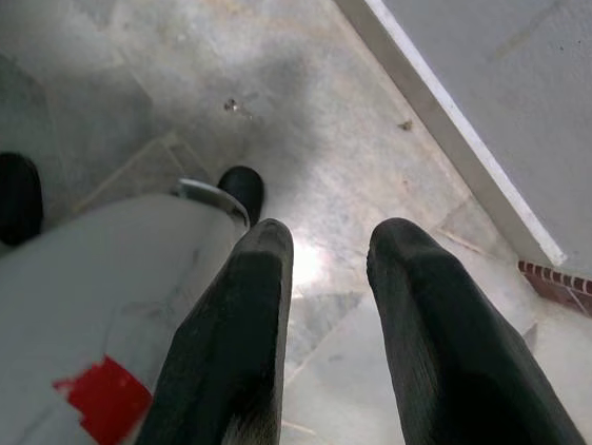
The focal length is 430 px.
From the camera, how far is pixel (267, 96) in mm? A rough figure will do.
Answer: 611 millimetres.
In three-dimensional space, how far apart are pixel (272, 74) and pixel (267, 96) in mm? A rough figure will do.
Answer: 32 millimetres.
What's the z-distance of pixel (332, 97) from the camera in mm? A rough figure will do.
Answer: 613 millimetres.
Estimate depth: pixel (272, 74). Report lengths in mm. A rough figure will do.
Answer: 608 millimetres.
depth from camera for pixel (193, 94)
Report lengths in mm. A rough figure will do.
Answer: 609 millimetres.
